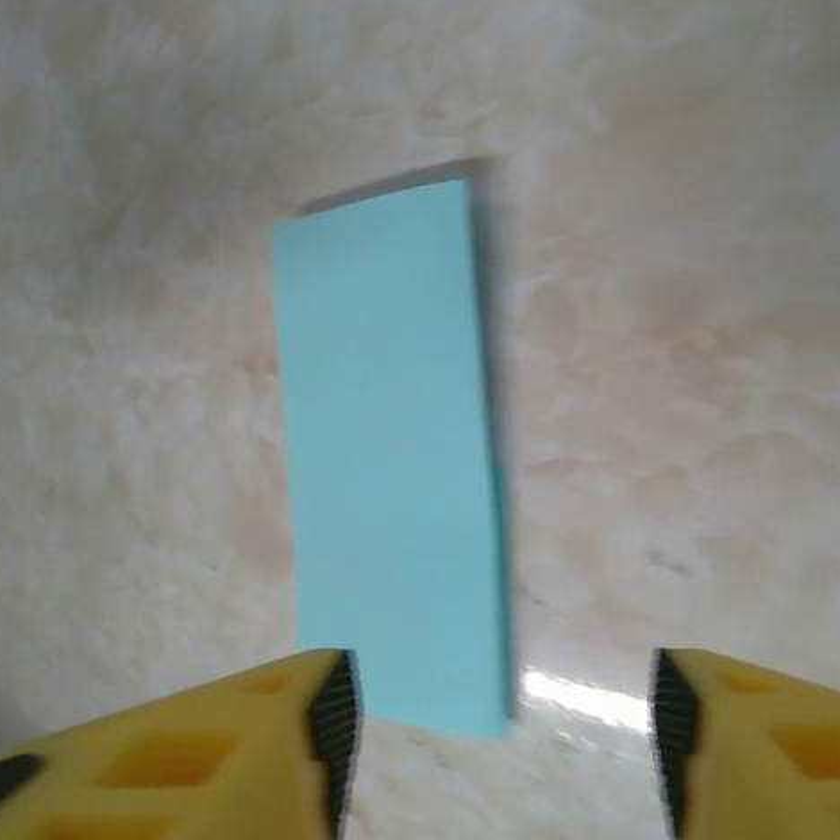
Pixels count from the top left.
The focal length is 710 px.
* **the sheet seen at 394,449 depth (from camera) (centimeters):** 28
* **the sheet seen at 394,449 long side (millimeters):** 218
